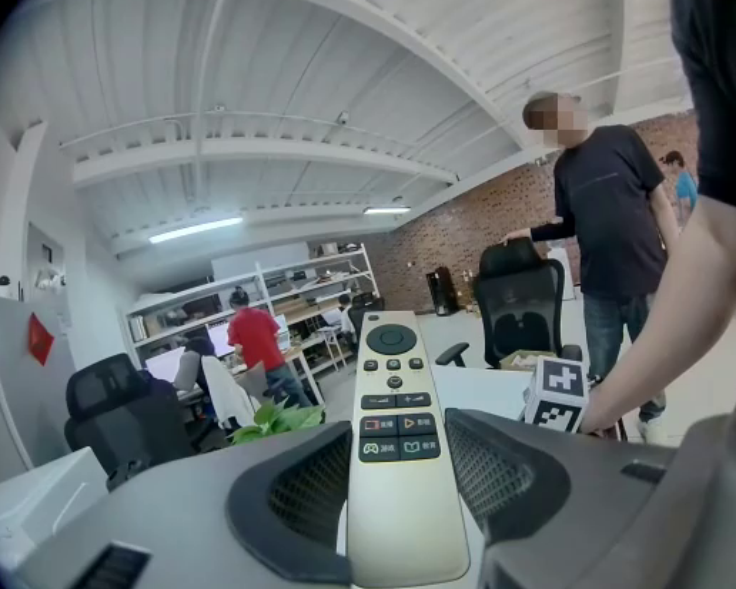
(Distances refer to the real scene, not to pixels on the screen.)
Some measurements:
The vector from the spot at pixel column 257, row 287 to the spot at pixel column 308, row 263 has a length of 0.90 m.
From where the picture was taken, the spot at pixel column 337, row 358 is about 3.36 m away.
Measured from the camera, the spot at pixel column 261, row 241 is 3.58 m away.
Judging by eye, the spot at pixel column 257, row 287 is 3.25 m from the camera.
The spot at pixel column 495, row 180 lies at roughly 3.47 m from the camera.
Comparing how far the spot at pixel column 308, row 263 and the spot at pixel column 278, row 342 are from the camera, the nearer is the spot at pixel column 278, row 342.
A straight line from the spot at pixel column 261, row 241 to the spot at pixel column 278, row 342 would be 2.02 m long.
